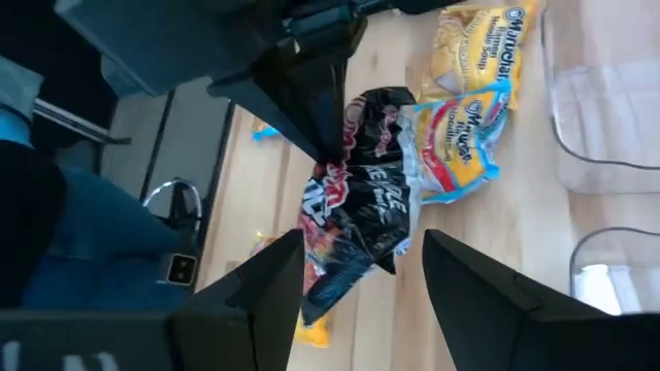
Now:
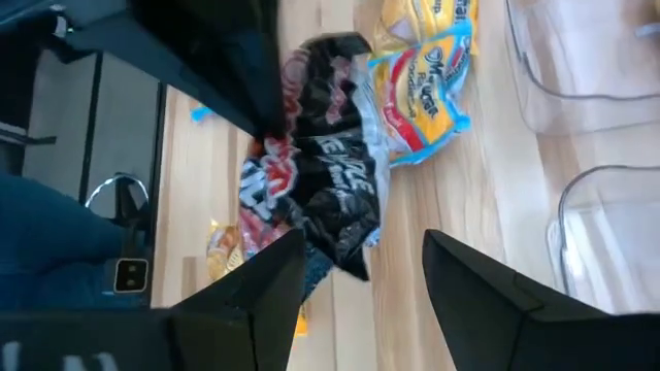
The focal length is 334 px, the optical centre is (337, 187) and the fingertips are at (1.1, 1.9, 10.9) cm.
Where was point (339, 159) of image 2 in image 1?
[382, 184]
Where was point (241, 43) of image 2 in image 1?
[319, 97]
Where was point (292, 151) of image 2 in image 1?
[346, 175]
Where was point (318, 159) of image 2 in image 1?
[365, 182]
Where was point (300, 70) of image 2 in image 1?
[358, 113]
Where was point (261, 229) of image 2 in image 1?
[315, 232]
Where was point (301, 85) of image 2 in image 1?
[358, 124]
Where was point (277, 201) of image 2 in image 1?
[331, 211]
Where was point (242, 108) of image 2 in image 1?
[312, 140]
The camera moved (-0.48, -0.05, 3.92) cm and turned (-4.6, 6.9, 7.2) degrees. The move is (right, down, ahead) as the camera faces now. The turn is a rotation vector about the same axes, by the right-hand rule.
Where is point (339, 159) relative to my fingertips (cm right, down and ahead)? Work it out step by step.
Same point in image 1: (382, 184)
Lens distortion: small
Without the rotation = (382, 184) rotated by (4.6, -6.9, -7.2) degrees = (339, 154)
Disparity in y = 154 - 159 = -5 px, too small to triangulate
Depth by eye ≈ 13.6 cm
Right of the camera = (x - centre x) · depth / focal length = (339 - 337) · 13.6 / 334 = 0.1 cm
Down from the camera = (y - centre y) · depth / focal length = (159 - 187) · 13.6 / 334 = -1.1 cm
From the fingertips = (right, down, depth) - fingertips = (0.1, -1.1, 13.6) - (1.1, 1.9, 10.9) = (-1.0, -3.0, 2.7) cm
Between the fingers? no
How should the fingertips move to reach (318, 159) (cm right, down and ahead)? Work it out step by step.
Same point in image 1: (365, 182)
Lens distortion: small
Without the rotation = (365, 182) rotated by (4.6, -6.9, -7.2) degrees = (322, 154)
Disparity in y = 154 - 159 = -5 px, too small to triangulate
Depth by eye ≈ 13.8 cm
Right of the camera = (x - centre x) · depth / focal length = (318 - 337) · 13.8 / 334 = -0.8 cm
Down from the camera = (y - centre y) · depth / focal length = (159 - 187) · 13.8 / 334 = -1.2 cm
From the fingertips = (right, down, depth) - fingertips = (-0.8, -1.2, 13.8) - (1.1, 1.9, 10.9) = (-1.9, -3.1, 2.9) cm
Between the fingers? no
